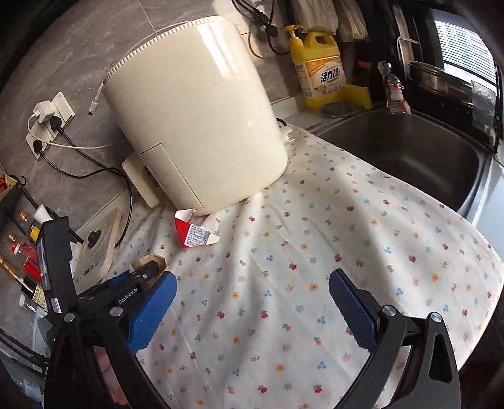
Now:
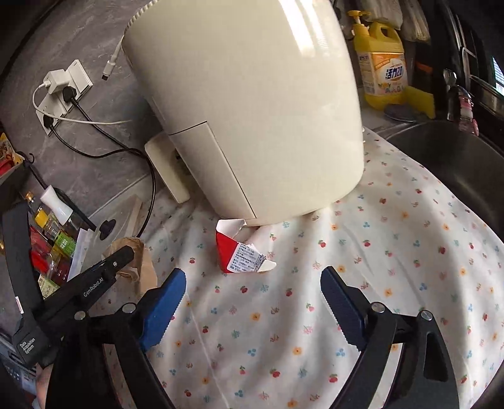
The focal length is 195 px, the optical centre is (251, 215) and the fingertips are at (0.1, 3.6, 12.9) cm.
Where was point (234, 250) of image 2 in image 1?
[188, 229]
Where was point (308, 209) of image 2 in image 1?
[242, 197]
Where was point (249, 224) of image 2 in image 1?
[200, 213]
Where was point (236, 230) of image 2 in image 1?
[189, 216]
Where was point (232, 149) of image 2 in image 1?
[179, 160]
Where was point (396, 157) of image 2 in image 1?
[318, 147]
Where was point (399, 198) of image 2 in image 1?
[315, 177]
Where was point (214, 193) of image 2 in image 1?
[173, 194]
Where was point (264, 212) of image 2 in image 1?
[209, 202]
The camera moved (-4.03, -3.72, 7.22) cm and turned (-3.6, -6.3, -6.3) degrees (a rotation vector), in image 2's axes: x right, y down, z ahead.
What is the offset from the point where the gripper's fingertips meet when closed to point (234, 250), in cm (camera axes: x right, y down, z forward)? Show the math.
In image 1: (188, 229)
Lens distortion: small
Without the rotation = (188, 229) rotated by (3.6, 6.3, 6.3) degrees = (211, 211)
Shift in y = 211 - 250 = -39 px
Pixels from centre = 211 - 215 = -4 px
Depth = (focal length × move down - pixels from centre × move ahead) / shift = (195 × (-3.72) - (-4) × 7.22) / (-39) = (-725.4 - (-28.88)) / (-39) = -696.52 / (-39) = 17.9 cm
Right of the camera = (x - centre x) × depth / focal length = (234 - 251) × 17.9 / 195 = -1.6 cm
Down from the camera = (y - centre y) × depth / focal length = (250 - 215) × 17.9 / 195 = 3.2 cm
From the fingertips = (right, down, depth) - fingertips = (-1.6, 3.2, 17.9) - (0.1, 3.6, 12.9) = (-1.7, -0.4, 5.0) cm
Would closing now pinch that exact spot? no
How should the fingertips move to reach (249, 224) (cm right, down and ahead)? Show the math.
In image 1: (200, 213)
Lens distortion: small
Without the rotation = (200, 213) rotated by (3.6, 6.3, 6.3) degrees = (223, 197)
Shift in y = 197 - 224 = -27 px
Pixels from centre = 197 - 215 = -18 px
Depth = (focal length × move down - pixels from centre × move ahead) / shift = (195 × (-3.72) - (-18) × 7.22) / (-27) = (-725.4 - (-129.96)) / (-27) = -595.44 / (-27) = 22.1 cm
Right of the camera = (x - centre x) × depth / focal length = (249 - 251) × 22.1 / 195 = -0.2 cm
Down from the camera = (y - centre y) × depth / focal length = (224 - 215) × 22.1 / 195 = 1.0 cm
From the fingertips = (right, down, depth) - fingertips = (-0.2, 1.0, 22.1) - (0.1, 3.6, 12.9) = (-0.3, -2.6, 9.2) cm
Would closing now pinch that exact spot? no
